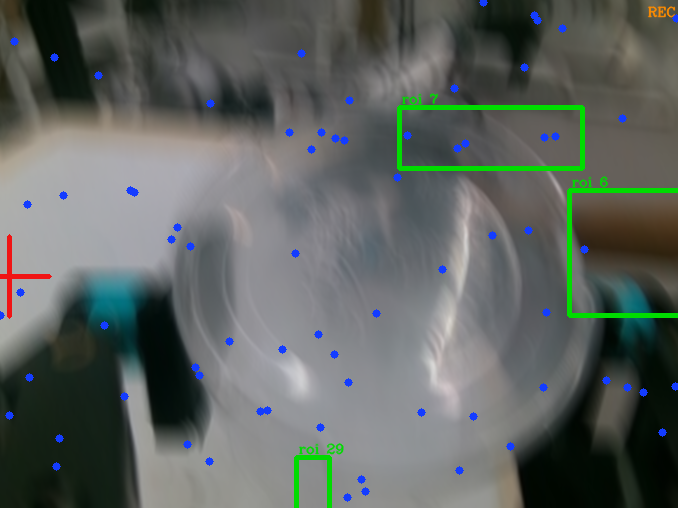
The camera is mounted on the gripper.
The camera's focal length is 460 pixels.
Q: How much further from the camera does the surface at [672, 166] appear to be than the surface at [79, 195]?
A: ~5.7 feet.
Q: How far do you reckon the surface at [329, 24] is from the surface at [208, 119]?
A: ~3.6 feet.
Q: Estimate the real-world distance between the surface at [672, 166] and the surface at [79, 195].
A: ~8.3 feet.
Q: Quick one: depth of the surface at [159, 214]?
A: ~1.5 feet.
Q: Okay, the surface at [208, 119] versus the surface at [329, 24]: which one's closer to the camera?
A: The surface at [208, 119].
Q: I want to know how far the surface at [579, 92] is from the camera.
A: ~9.2 feet.
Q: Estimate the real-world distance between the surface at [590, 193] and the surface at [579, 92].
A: ~4.1 feet.
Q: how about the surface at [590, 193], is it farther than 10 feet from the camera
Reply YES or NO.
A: NO.
